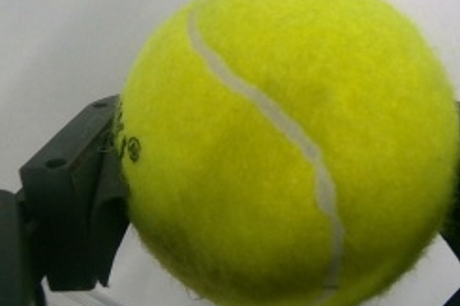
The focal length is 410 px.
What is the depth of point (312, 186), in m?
0.07
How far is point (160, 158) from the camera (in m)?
0.07
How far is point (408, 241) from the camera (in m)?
0.07
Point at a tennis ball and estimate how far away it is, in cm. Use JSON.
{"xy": [288, 145], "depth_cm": 6.8}
